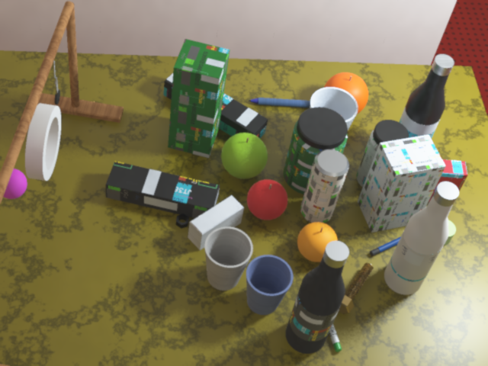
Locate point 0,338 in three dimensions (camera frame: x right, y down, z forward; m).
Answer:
(-0.342, 0.218, 1.196)

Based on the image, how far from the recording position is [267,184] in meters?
1.341

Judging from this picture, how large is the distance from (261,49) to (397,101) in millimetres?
383

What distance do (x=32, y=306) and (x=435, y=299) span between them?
60.7 centimetres

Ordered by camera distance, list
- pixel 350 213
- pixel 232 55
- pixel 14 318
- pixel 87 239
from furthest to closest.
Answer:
1. pixel 232 55
2. pixel 350 213
3. pixel 87 239
4. pixel 14 318

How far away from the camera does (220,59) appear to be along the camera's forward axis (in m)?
1.307

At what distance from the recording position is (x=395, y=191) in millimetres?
1295

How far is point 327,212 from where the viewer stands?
1.350 m

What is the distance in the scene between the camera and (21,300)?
4.050 ft

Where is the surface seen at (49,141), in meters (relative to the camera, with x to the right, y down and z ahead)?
(-0.284, -0.061, 1.246)

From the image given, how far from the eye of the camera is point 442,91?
52.91 inches

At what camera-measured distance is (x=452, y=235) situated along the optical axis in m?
1.365

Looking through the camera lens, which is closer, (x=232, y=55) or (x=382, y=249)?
(x=382, y=249)

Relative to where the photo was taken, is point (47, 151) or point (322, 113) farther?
point (322, 113)

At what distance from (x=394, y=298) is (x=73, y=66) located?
62.7 cm

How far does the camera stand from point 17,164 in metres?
1.380

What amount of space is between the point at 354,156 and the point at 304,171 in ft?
0.498

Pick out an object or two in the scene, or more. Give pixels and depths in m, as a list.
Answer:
- cup (229, 253): 1.291 m
- jar (310, 142): 1.309 m
